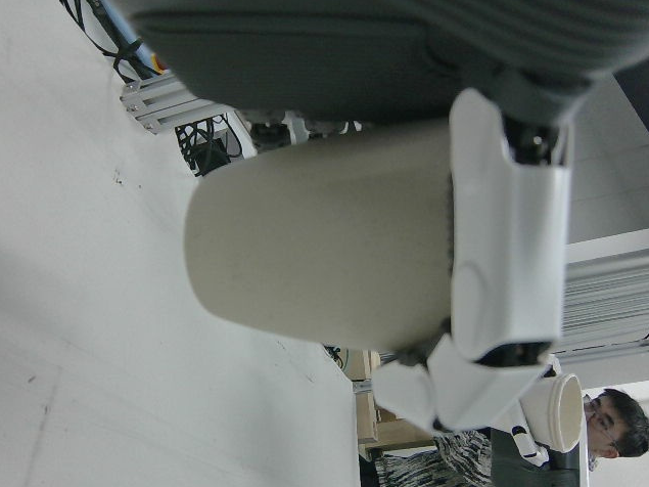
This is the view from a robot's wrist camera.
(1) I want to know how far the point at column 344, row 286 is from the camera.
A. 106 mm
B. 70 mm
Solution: A
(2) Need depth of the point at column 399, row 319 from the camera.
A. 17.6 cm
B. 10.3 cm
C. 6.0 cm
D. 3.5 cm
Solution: B
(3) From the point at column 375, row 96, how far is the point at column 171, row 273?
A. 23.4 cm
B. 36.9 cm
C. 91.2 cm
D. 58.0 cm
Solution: D
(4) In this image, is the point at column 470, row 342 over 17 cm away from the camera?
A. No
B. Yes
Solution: A
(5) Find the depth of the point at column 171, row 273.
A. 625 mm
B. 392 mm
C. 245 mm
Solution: A
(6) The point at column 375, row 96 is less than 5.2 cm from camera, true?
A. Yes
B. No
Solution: B
